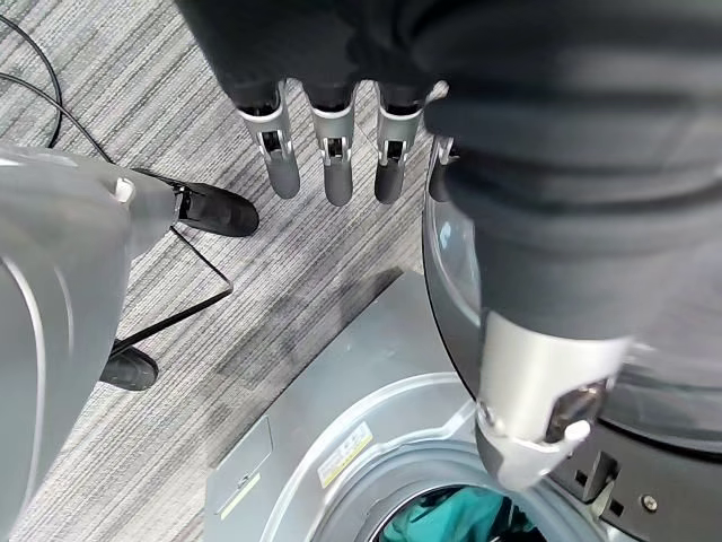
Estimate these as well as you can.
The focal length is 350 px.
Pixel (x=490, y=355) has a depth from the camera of 6.2 cm.
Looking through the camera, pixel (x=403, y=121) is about 12.1 cm away.
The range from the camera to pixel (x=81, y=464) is 56.4 cm.
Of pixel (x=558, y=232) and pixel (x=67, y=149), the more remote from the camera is pixel (x=67, y=149).
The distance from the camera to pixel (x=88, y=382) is 12.7 cm.
